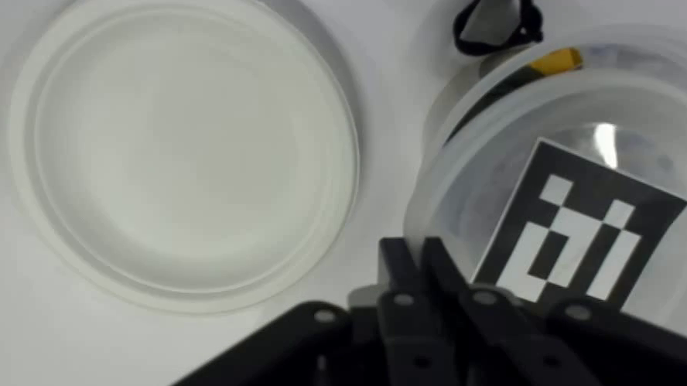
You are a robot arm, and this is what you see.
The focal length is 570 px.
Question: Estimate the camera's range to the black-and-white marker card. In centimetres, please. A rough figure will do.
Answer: Estimated at 18 centimetres.

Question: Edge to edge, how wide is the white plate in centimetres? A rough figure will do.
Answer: The white plate: about 15 centimetres.

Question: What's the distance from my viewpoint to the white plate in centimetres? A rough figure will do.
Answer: Roughly 25 centimetres.

